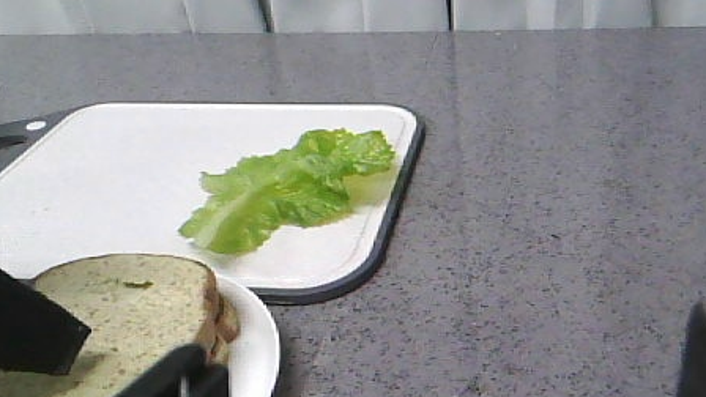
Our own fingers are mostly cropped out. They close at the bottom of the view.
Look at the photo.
Q: Determine the left-right offset of the bread from the fingertips.
A: left by 0.147 meters
Q: How far does the green lettuce sit from the gripper fingertips?
A: 0.403 meters
Q: Please tell me the depth of the bread as seen from the camera.
A: 0.385 meters
